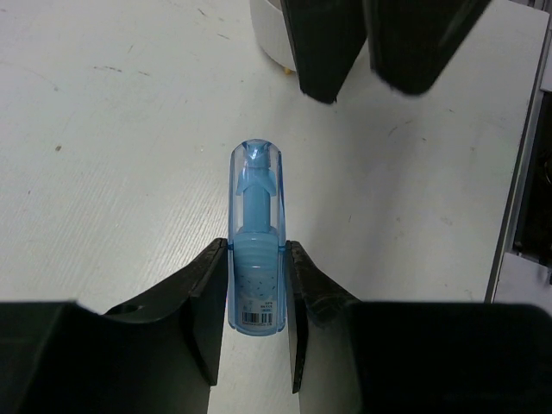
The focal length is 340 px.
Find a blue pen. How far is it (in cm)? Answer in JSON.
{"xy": [255, 203], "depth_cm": 13.6}
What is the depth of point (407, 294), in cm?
34.4
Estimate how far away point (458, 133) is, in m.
0.387
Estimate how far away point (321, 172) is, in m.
0.371
